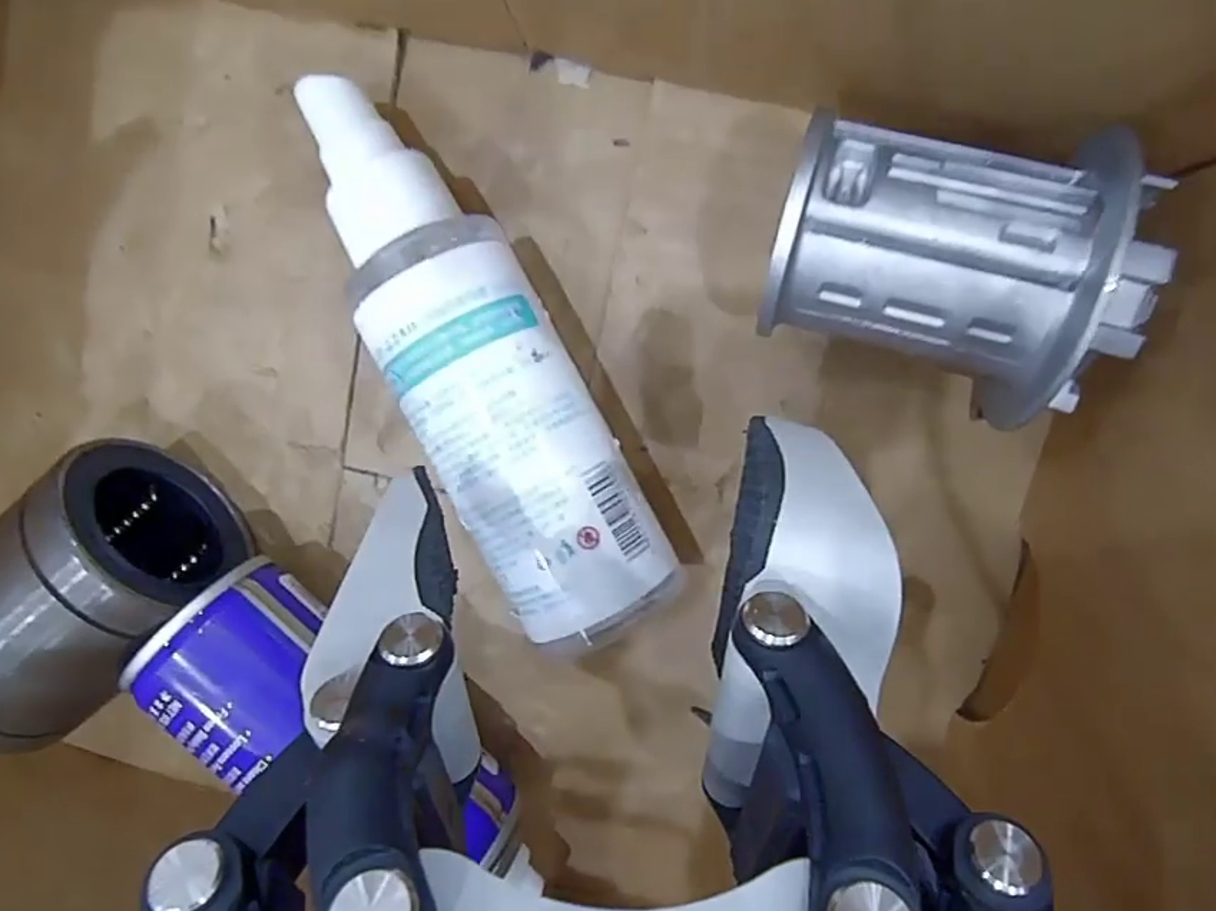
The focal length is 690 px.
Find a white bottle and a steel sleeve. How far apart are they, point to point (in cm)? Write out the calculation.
White bottle: pixel (483, 364), depth ≈ 14.2 cm
Steel sleeve: pixel (42, 598), depth ≈ 14.7 cm
Difference across the image ≈ 10.5 cm
Depth difference = 14.7 - 14.2 = 0.5 cm
Distance = √(difference across the image² + depth difference²) = √(10.5² + 0.5²) = 10.5 cm
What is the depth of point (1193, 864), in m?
0.094
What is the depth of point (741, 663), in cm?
8.0
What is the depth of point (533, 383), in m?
0.144
